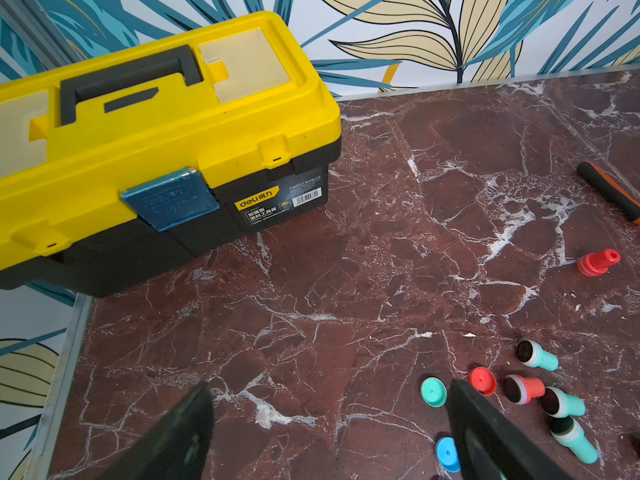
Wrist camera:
1. To spot the blue cap at (447, 454) near the end of an edge-to-edge sweep of the photo, should the sweep begin at the left or right edge?
[1] right [2] left
[2]
2. The closed yellow toolbox at (134, 137) should sit in the middle of the final image. Trimming is not allowed, only adding canvas: which side, right or left?
[1] left [2] right
[1]
3. If the teal cap at (433, 391) were slid sideways to the farther side edge of the photo, which edge would it reach, left or right?
[1] left [2] right
[1]
